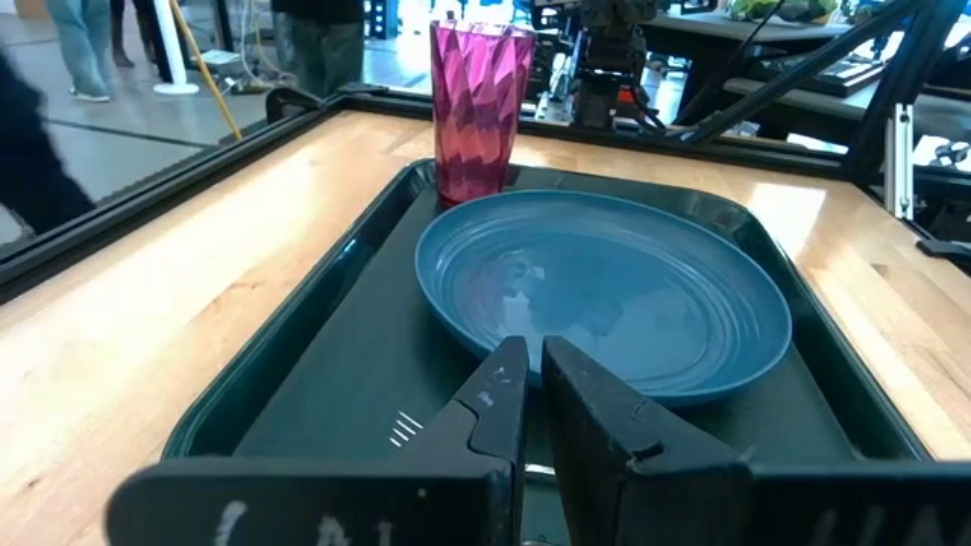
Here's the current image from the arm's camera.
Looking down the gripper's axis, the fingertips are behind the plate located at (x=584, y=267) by 292 mm.
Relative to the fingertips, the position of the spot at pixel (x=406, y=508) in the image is lower.
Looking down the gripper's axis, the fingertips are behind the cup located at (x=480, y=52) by 343 mm.
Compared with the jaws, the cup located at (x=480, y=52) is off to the left.
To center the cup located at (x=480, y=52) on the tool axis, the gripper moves 19 mm left and 92 mm up.
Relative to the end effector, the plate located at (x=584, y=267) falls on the right.
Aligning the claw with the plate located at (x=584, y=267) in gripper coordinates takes 68 mm right and 77 mm down.
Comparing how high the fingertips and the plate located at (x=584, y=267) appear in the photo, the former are lower.
